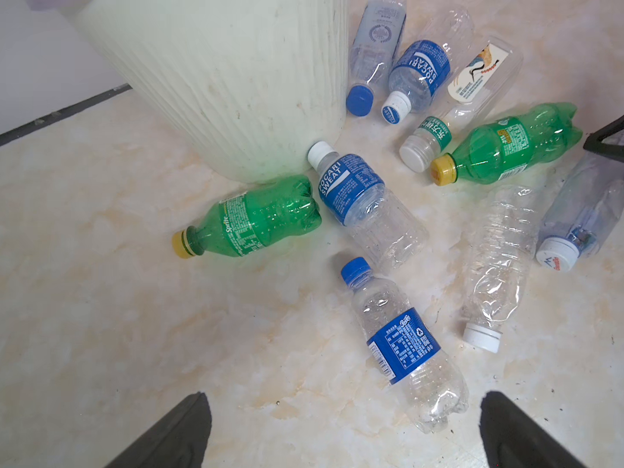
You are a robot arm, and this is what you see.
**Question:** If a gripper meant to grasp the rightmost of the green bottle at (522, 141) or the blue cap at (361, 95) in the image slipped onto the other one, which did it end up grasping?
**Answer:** The blue cap

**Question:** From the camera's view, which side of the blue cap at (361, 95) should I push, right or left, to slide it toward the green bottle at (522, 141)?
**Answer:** Left

